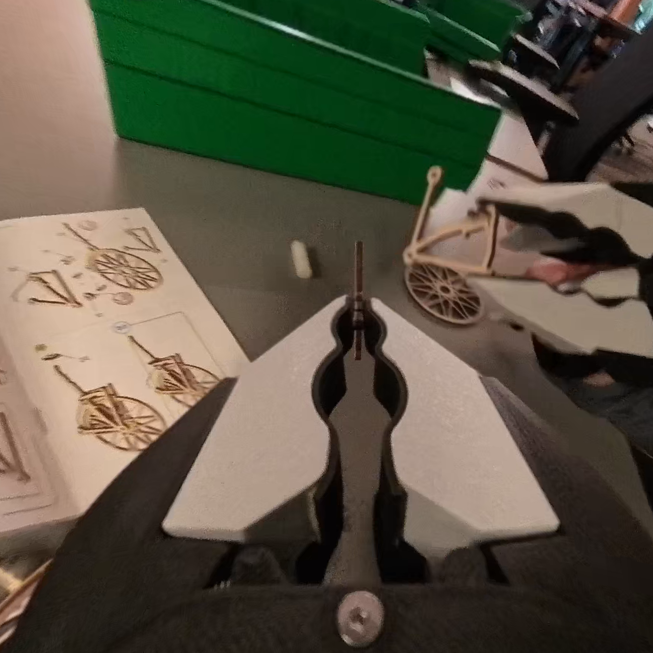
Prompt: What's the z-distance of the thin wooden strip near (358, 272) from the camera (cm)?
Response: 16.2 centimeters

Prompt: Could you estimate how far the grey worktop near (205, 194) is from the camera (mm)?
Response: 299 millimeters

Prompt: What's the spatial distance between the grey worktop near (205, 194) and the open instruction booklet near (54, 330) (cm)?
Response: 14.3 centimeters

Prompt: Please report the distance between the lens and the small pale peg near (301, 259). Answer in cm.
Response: 27.1 centimeters

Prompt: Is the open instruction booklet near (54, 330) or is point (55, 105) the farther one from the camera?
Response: Point (55, 105)

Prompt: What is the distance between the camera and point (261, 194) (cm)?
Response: 31.9 centimeters

